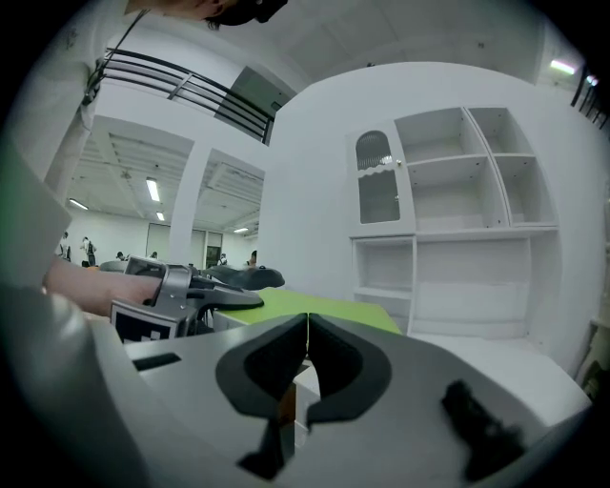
Seen from the camera, the book at 329,309 lies at a depth of 228 mm.
Relative to the camera, pixel 382,254 sits at a depth of 783 mm.
The z-distance from the camera to pixel 383,180 is 595 mm.
The estimated depth of pixel 269,114 from the camera is 2158 mm.
The distance of pixel 382,254 from pixel 327,197 is about 624 mm.
Pixel 262,178 sits deeper in the scene than pixel 425,253, by 1498 mm.
